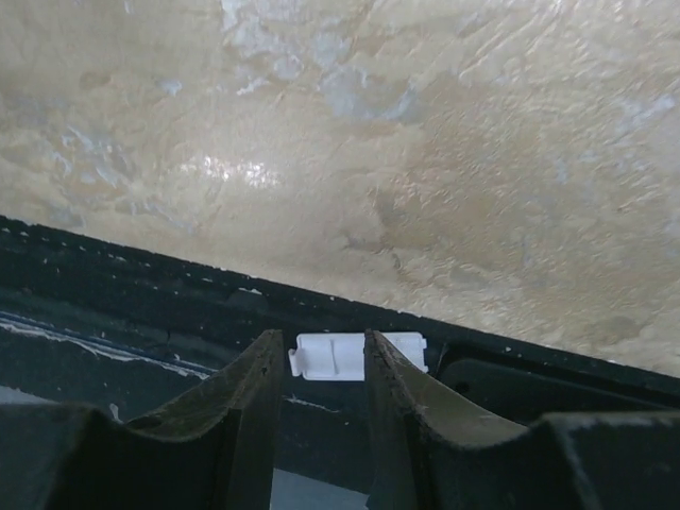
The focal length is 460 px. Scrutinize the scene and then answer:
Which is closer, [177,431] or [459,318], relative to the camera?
[177,431]

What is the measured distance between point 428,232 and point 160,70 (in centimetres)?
11.6

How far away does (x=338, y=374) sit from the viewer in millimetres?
212

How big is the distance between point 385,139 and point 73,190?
135 mm

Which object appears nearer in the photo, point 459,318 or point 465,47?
point 465,47

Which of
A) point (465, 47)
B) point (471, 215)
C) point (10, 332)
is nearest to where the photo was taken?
point (465, 47)

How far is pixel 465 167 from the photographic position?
0.536 ft

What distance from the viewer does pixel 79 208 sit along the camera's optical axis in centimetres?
19.9

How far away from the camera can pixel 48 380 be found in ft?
0.81

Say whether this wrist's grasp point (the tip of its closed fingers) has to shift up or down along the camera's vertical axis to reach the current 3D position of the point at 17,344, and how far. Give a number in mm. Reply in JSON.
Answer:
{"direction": "down", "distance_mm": 20}

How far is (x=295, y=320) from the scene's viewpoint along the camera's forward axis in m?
0.20

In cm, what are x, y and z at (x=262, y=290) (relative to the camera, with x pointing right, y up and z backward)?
(-3.4, -1.6, -20.2)

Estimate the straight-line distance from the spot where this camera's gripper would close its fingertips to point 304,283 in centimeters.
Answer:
5.0

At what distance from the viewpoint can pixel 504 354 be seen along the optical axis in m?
0.19

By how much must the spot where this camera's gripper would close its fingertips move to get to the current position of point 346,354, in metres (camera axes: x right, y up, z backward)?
(0.009, -0.017, -0.060)

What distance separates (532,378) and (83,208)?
8.14 inches

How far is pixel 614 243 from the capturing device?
165 millimetres

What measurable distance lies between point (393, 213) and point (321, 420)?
11.2 centimetres

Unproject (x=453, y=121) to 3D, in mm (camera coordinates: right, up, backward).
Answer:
(38, 45, -158)

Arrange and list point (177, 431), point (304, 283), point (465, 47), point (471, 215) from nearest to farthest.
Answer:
point (177, 431) → point (465, 47) → point (471, 215) → point (304, 283)

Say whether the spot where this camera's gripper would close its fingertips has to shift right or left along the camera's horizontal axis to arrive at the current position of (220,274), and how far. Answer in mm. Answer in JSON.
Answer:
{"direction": "left", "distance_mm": 47}

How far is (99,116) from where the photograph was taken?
0.18 metres

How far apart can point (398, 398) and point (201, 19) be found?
143mm

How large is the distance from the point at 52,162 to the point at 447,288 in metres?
0.17

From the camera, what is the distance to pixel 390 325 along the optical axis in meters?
0.20

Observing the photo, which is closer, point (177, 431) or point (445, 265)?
point (177, 431)

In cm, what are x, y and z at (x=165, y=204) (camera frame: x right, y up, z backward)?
(-7.3, 2.1, -19.0)
